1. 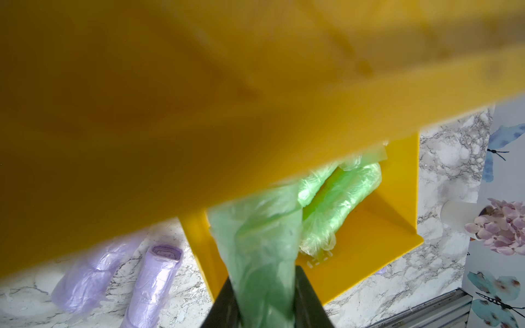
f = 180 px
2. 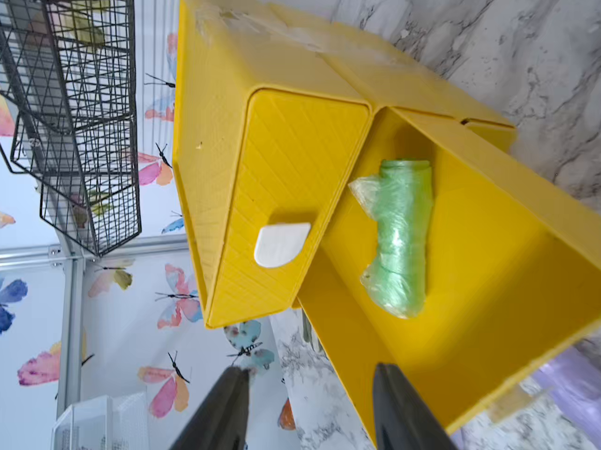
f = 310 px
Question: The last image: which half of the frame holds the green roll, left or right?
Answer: Right.

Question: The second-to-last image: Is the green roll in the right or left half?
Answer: Right.

